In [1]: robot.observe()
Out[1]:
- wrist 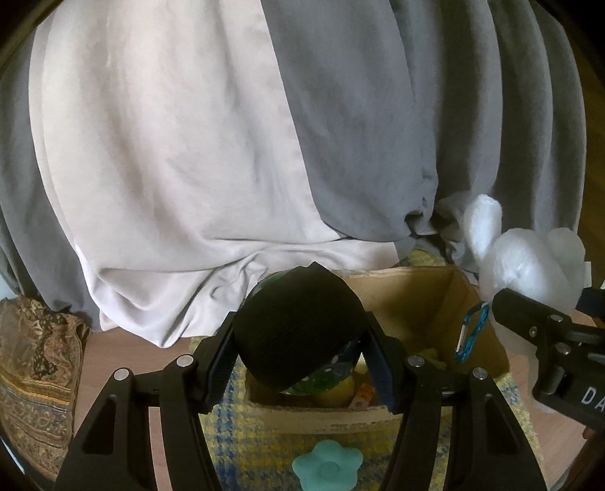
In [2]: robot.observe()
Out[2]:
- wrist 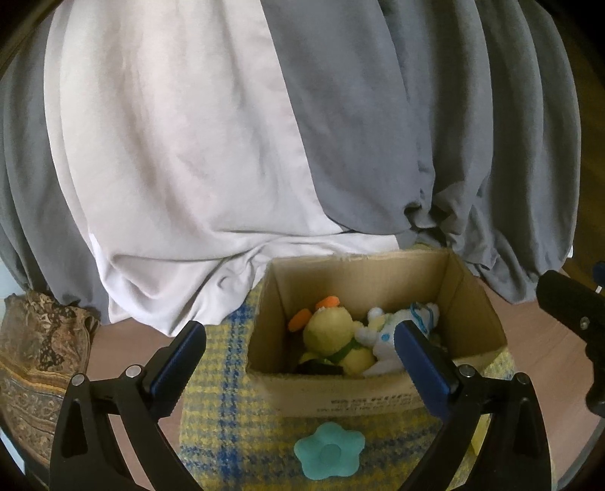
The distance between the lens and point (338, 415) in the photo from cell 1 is 141 millimetres.
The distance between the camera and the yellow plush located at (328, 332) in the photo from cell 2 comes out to 270 millimetres.
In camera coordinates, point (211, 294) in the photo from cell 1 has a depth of 380 millimetres.
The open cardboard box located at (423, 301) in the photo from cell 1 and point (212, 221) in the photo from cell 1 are 319 millimetres apart.
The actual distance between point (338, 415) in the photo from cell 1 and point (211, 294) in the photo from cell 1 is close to 305 millimetres.
